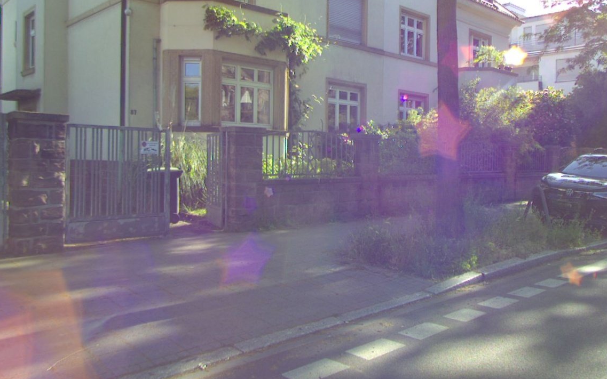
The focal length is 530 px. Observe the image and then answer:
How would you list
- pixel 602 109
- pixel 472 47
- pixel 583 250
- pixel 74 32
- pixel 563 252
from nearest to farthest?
pixel 563 252, pixel 583 250, pixel 74 32, pixel 472 47, pixel 602 109

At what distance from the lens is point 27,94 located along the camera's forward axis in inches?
641

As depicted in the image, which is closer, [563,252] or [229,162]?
[563,252]

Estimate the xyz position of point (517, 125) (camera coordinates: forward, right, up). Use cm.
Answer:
(2099, 851, 246)

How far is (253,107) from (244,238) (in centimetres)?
1009

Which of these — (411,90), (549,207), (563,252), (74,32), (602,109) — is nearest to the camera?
(563,252)

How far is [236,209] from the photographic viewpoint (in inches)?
367

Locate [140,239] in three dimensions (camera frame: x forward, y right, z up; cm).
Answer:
(820, -250, -73)

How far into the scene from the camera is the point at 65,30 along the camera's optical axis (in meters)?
16.0

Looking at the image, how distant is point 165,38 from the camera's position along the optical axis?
43.6 ft

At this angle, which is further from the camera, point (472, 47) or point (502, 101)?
point (472, 47)

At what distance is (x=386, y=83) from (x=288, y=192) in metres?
11.0

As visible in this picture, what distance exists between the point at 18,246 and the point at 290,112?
418 inches

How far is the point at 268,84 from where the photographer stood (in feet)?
48.0

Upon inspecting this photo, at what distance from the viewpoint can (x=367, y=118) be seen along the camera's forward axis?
19.1 meters

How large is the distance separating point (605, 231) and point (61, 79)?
15025 mm

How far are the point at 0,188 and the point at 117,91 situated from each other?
23.0 feet

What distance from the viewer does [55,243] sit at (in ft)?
23.7

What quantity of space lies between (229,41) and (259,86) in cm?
152

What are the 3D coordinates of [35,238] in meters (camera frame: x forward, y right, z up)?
(7.06, -3.53, -0.62)

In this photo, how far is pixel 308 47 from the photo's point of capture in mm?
15557

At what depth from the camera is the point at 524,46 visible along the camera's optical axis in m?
41.1

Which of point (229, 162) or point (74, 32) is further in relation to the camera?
point (74, 32)
